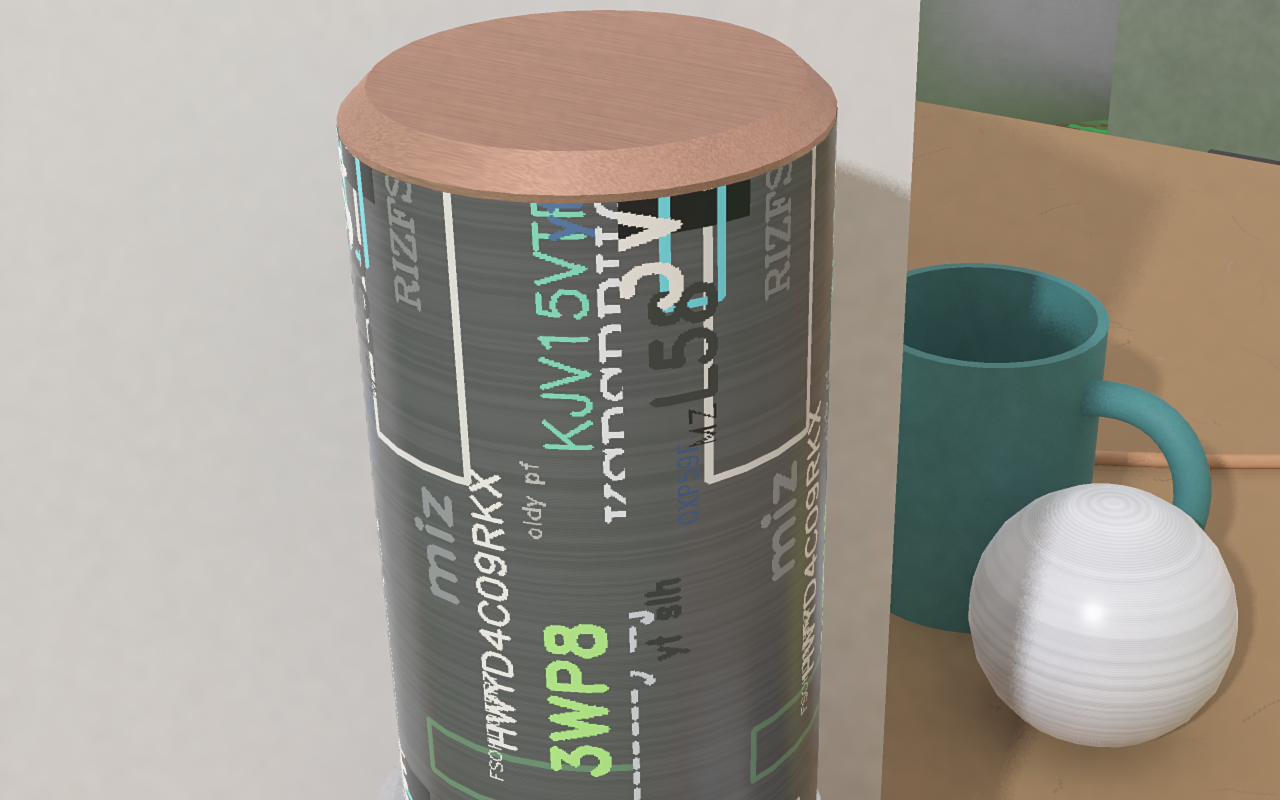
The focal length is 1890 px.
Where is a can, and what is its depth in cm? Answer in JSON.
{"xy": [597, 402], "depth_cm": 23.4}
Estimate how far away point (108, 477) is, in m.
0.316
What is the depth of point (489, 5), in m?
0.317
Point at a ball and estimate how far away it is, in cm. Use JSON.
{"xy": [1103, 615], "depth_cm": 45.0}
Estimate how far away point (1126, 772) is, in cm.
47.9
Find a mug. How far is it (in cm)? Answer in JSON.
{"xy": [1004, 422], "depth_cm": 50.1}
